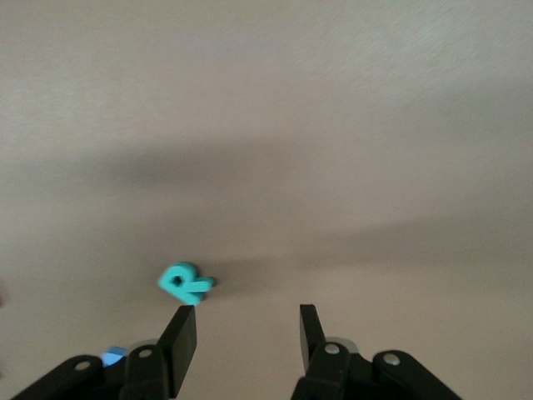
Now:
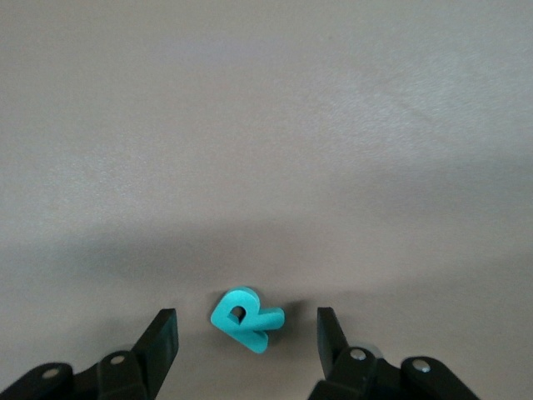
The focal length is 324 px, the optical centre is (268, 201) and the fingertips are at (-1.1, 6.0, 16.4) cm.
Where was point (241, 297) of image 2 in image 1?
[180, 270]
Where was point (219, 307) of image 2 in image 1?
[163, 275]
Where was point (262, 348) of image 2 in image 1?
[194, 303]
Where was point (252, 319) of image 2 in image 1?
[187, 284]
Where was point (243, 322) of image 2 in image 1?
[180, 286]
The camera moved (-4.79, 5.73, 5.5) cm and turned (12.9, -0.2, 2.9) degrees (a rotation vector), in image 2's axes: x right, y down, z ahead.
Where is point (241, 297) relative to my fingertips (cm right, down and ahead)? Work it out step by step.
In image 1: (180, 270)
Lens distortion: small
Without the rotation = (180, 270) rotated by (-12.9, 0.2, -2.9) degrees = (180, 356)
Disparity in x = 180 − 241 = -61 px
Pixels from centre = 180 − 268 = -88 px
Depth = (focal length × move right − pixels from centre × move ahead) / disparity = (324 × (-4.79) − (-88) × 5.5) / (-61) = (-1551.96 − (-484)) / (-61) = -1067.96 / (-61) = 17.5 cm
Right of the camera = (x − centre x) × depth / focal length = (241 − 268) × 17.5 / 324 = -1.5 cm
Down from the camera = (y − centre y) × depth / focal length = (297 − 201) × 17.5 / 324 = 5.2 cm
From the fingertips = (right, down, depth) − fingertips = (-1.5, 5.2, 17.5) − (-1.1, 6.0, 16.4) = (-0.4, -0.8, 1.1) cm
Between the fingers? maybe
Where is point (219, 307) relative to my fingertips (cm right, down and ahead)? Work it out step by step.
In image 1: (163, 275)
Lens distortion: small
Without the rotation = (163, 275) rotated by (-12.9, 0.2, -2.9) degrees = (162, 363)
Disparity in x = 162 − 219 = -57 px
Pixels from centre = 162 − 268 = -106 px
Depth = (focal length × move right − pixels from centre × move ahead) / disparity = (324 × (-4.79) − (-106) × 5.5) / (-57) = (-1551.96 − (-583)) / (-57) = -968.96 / (-57) = 17.0 cm
Right of the camera = (x − centre x) × depth / focal length = (219 − 268) × 17.0 / 324 = -2.6 cm
Down from the camera = (y − centre y) × depth / focal length = (307 − 201) × 17.0 / 324 = 5.6 cm
From the fingertips = (right, down, depth) − fingertips = (-2.6, 5.6, 17.0) − (-1.1, 6.0, 16.4) = (-1.5, -0.4, 0.6) cm
Between the fingers? maybe
